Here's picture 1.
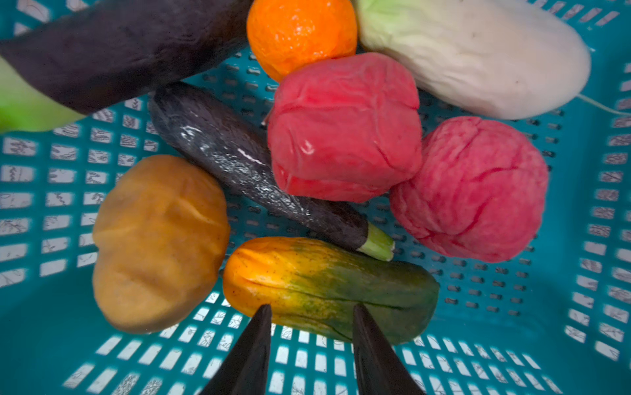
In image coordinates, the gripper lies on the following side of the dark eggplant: right.
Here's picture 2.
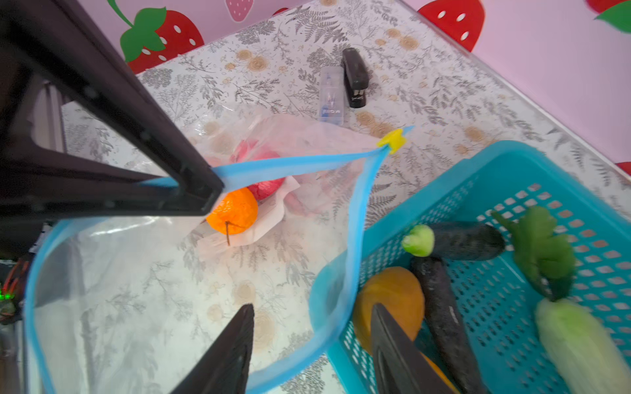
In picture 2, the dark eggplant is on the right.
